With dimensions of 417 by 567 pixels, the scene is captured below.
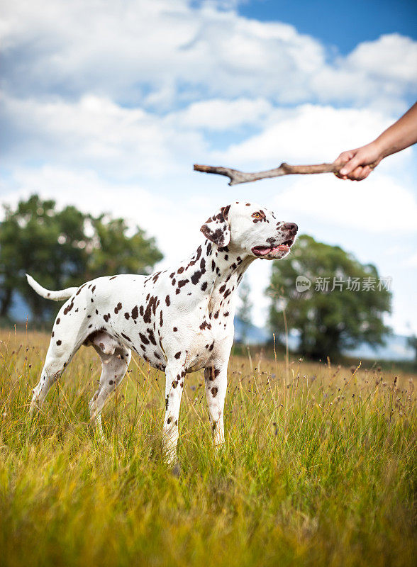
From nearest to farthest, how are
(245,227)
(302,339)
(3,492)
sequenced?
(3,492), (245,227), (302,339)

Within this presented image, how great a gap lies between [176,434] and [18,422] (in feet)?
5.39

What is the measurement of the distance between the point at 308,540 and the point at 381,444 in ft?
7.77

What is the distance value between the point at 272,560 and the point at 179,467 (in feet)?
4.59

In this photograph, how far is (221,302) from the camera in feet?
13.9

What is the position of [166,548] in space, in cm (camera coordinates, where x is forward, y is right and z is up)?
(228, -22, -140)

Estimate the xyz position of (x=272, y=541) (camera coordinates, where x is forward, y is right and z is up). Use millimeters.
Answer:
(2564, 382, -1540)

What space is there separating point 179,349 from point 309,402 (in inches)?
78.4

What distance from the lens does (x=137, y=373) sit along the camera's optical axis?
5.45 metres

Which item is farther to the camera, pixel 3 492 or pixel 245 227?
pixel 245 227

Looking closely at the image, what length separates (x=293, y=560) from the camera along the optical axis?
237 centimetres

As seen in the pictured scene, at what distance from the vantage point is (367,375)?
6.12 meters

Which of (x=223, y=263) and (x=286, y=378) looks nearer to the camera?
(x=223, y=263)

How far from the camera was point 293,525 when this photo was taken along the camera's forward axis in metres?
2.74

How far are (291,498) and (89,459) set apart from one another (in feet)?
5.32

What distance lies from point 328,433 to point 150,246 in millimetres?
46290

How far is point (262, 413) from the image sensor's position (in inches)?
189

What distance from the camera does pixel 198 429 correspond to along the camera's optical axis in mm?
4258

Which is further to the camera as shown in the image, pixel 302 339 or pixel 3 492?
pixel 302 339

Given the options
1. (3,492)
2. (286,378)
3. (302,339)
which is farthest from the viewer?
(302,339)

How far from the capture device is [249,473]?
10.8ft

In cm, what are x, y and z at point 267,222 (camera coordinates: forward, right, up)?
(405, 55, 57)

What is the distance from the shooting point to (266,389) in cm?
493
